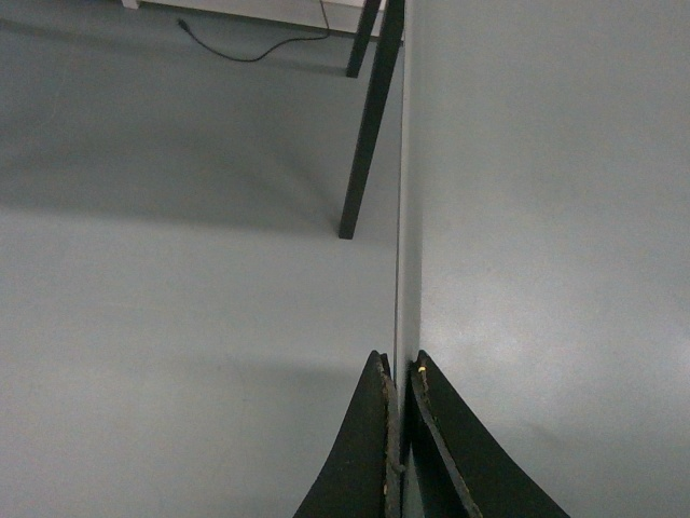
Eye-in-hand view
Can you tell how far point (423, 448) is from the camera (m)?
0.083 m, roughly.
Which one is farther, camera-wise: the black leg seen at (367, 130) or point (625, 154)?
The black leg seen at (367, 130) lies farther out.
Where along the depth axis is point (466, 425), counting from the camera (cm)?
Looks like 7.4 cm.
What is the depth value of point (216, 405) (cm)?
89.6 cm, roughly.
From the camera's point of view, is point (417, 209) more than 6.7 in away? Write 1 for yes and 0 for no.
0
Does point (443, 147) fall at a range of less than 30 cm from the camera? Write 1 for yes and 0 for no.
1
